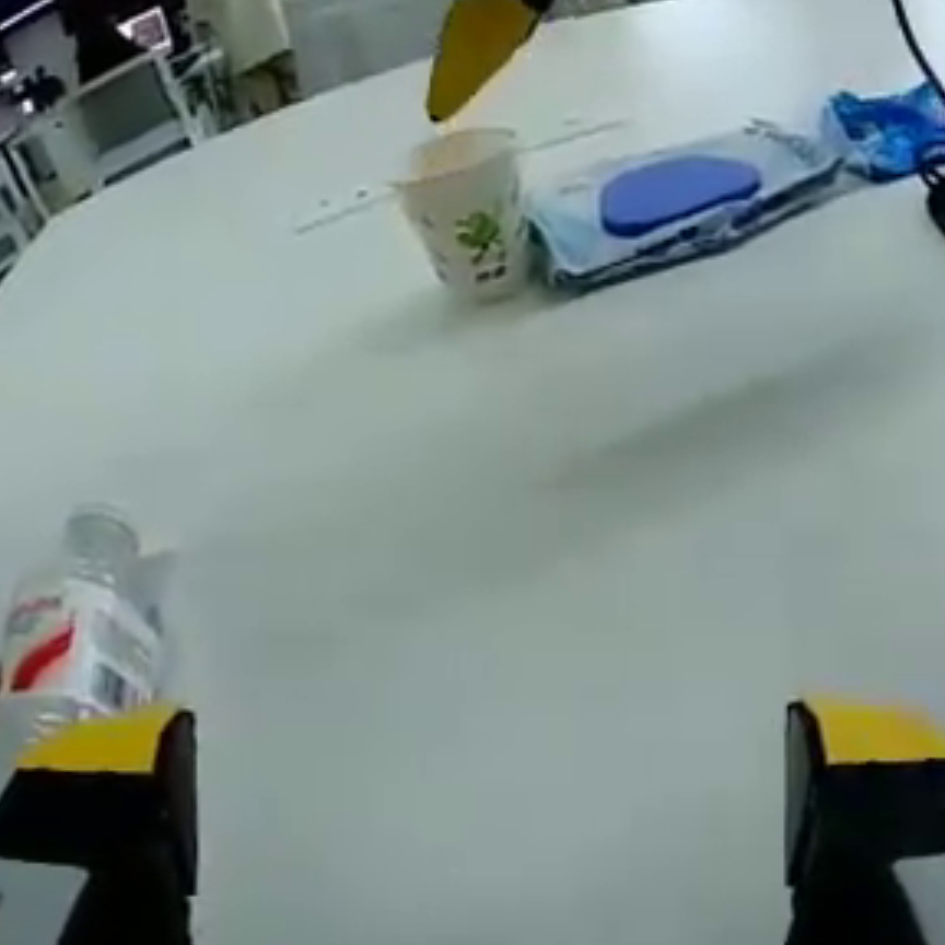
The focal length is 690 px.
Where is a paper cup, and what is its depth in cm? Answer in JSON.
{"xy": [464, 211], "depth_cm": 33.9}
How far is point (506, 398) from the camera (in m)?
0.311
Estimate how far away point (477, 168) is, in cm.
32.6
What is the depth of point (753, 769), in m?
0.162
